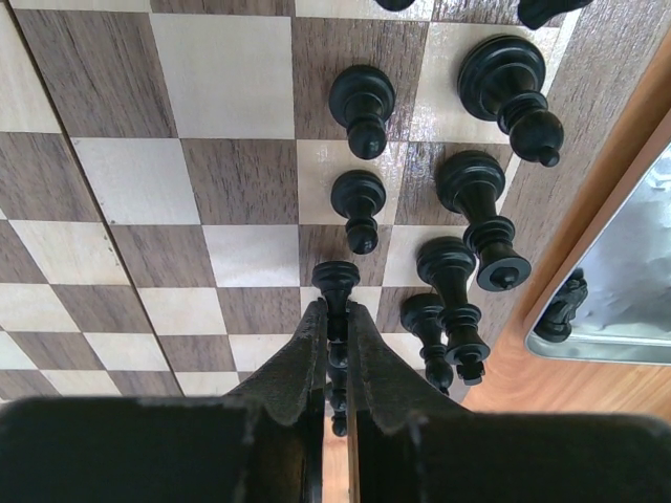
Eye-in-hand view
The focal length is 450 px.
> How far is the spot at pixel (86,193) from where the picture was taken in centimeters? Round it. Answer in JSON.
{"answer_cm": 13}
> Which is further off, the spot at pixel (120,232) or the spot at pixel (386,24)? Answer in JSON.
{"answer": "spot at pixel (120,232)"}
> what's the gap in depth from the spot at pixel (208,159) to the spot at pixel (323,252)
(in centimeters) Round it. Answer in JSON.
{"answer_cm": 3}
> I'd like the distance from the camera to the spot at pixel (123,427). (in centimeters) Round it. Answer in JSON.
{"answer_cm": 3}
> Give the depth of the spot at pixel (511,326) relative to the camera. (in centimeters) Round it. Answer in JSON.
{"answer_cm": 23}
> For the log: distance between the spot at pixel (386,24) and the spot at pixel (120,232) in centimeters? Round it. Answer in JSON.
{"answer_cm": 10}
